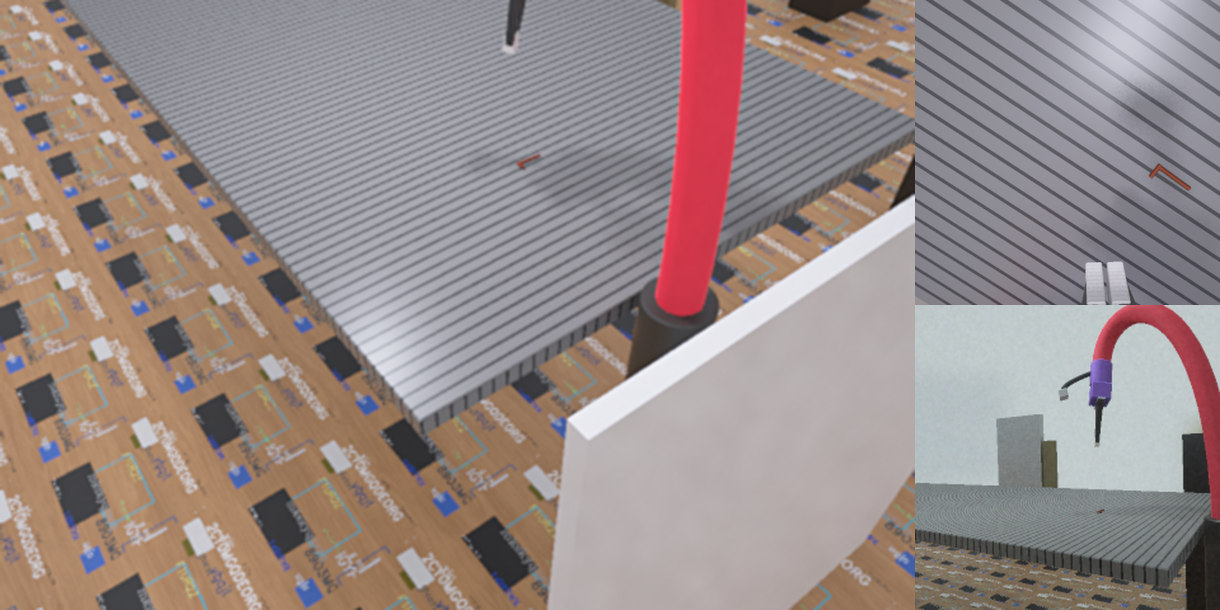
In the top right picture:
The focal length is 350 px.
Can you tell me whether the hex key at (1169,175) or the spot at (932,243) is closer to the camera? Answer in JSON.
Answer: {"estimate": "hex key at (1169,175)"}
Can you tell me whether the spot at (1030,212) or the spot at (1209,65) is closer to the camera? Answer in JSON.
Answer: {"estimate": "spot at (1209,65)"}
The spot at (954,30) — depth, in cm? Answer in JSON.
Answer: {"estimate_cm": 34.2}
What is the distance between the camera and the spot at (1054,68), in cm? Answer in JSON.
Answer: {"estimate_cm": 33.2}
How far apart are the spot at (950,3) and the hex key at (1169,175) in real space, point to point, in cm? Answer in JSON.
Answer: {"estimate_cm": 26.4}
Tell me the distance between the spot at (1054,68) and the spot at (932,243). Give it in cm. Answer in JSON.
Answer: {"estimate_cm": 24.0}
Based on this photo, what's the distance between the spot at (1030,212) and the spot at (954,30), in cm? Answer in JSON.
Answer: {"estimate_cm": 19.5}
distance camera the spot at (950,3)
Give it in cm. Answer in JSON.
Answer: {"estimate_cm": 33.7}
